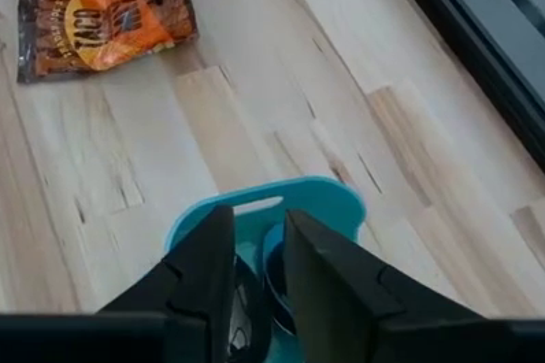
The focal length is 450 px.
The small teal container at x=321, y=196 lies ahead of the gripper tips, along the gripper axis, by 4 in.
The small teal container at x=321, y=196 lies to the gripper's right.
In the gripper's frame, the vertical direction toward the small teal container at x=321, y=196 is down.
